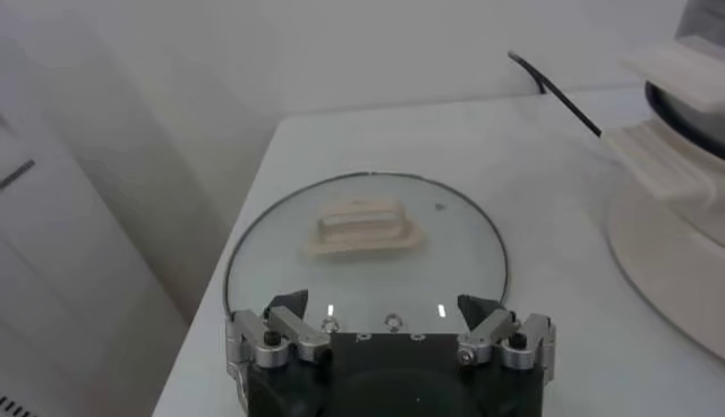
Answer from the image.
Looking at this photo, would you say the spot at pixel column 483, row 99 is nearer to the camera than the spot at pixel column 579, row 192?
nope
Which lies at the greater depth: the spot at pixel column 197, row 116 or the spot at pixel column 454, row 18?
the spot at pixel column 197, row 116
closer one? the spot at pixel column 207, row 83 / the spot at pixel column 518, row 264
the spot at pixel column 518, row 264
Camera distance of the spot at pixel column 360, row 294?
about 13 in
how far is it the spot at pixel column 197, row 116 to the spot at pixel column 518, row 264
about 22 in
